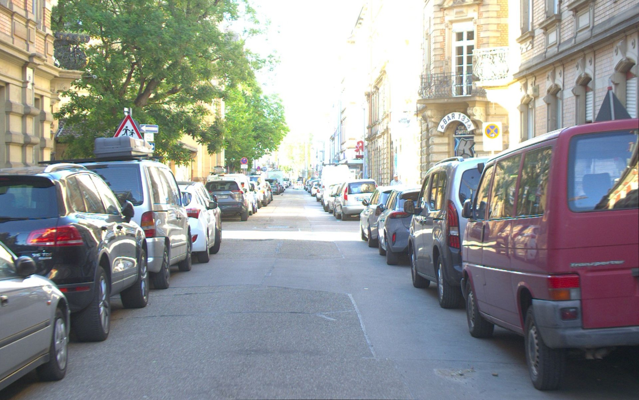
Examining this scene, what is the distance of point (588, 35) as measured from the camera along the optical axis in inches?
891

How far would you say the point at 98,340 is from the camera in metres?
11.0

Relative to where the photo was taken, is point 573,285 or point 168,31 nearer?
point 573,285

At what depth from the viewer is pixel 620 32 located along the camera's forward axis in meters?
19.8

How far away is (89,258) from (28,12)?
15.9 meters

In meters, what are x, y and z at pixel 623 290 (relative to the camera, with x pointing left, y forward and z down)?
(-2.09, 7.78, 0.64)

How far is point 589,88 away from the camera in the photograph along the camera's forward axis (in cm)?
2271

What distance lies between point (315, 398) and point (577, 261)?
81.2 inches

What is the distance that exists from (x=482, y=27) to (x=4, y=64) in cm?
2473

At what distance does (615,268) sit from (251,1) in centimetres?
4151

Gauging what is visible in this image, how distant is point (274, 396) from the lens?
26.3 feet

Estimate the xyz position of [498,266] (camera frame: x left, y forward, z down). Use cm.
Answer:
(-158, 995, 61)

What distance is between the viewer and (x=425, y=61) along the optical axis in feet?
181

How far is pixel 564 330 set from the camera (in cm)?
779

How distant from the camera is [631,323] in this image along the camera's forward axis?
7.77 m

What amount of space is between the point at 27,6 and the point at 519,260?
1924cm

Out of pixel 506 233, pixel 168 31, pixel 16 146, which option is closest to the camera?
pixel 506 233

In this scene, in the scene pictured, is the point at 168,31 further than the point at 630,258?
Yes

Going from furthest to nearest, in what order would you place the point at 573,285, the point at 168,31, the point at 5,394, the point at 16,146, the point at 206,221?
the point at 168,31 → the point at 16,146 → the point at 206,221 → the point at 573,285 → the point at 5,394

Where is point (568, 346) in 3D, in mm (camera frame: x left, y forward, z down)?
(-1718, 7798, 1021)

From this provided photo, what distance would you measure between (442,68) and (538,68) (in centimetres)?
1983

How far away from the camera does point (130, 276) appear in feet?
40.0

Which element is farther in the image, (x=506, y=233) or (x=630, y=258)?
(x=506, y=233)
